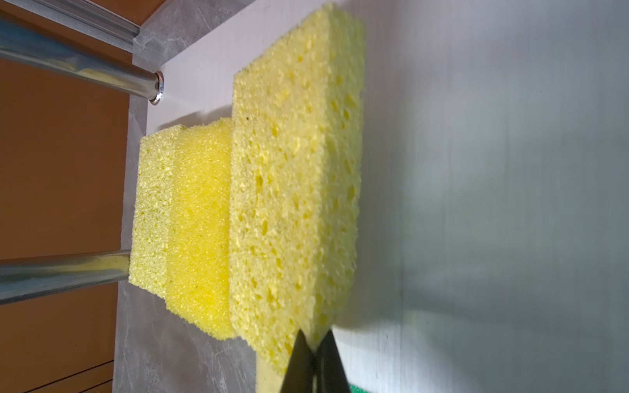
For this image, determine the depth of the point at (8, 148). Answer: 16.1 in.
What's the depth to the point at (606, 369)? Answer: 2.7 in.
Please report the distance between the lens and the point at (396, 277). Answer: 4.1 in.
Range to the point at (560, 96)? Answer: 3.1 in.
how much deeper in the frame is the point at (419, 78) than the point at (532, 135) Answer: 0.9 in.
